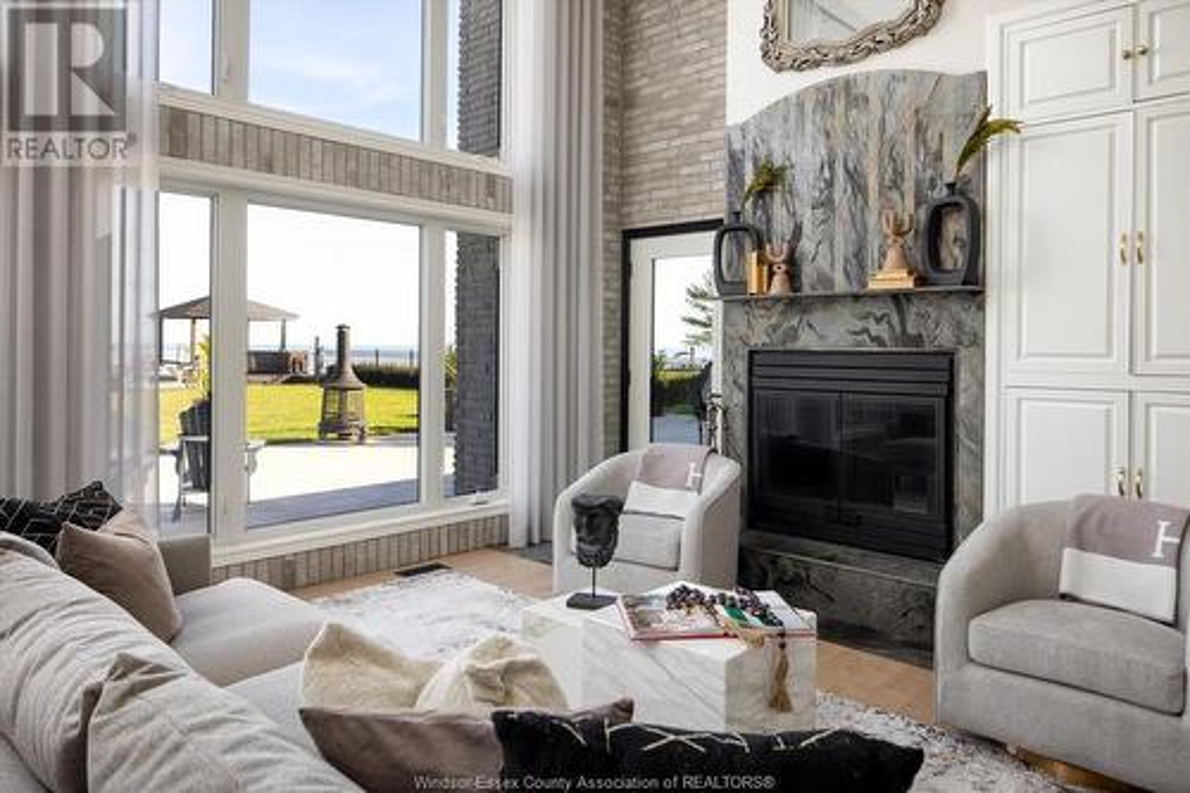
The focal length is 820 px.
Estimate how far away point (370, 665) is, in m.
1.42
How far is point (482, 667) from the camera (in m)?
1.30
